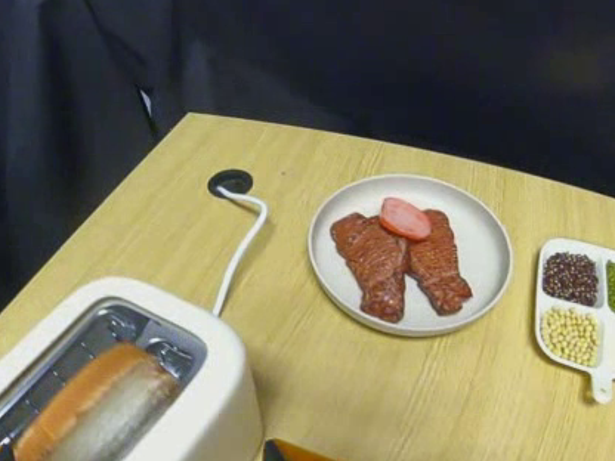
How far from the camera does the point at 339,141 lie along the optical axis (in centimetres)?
65.7

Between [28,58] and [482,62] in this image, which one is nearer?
[482,62]

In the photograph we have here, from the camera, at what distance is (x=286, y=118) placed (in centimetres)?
90.4

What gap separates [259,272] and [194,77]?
0.647m

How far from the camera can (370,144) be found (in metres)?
0.650

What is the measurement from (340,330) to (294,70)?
1.837ft

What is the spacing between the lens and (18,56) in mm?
710

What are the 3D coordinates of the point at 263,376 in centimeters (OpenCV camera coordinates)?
(-3.2, 14.1, 39.6)

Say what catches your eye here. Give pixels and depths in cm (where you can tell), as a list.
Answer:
- white cord (246,243)
- black grommet (229,182): 59.9 cm
- round white plate (479,243): 49.2 cm
- desk (450,414): 36.5 cm
- pink slice (404,216): 48.8 cm

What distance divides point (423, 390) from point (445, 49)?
1.644 ft

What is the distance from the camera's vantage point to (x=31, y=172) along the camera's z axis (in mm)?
815

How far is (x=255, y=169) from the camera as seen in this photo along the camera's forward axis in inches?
24.40

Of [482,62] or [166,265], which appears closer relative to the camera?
[166,265]

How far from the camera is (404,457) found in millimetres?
339

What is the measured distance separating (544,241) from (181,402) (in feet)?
1.474

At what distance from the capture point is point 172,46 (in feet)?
2.915

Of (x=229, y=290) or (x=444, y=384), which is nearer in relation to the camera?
(x=444, y=384)

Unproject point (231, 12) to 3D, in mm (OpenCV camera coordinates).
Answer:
(-103, -439, 772)
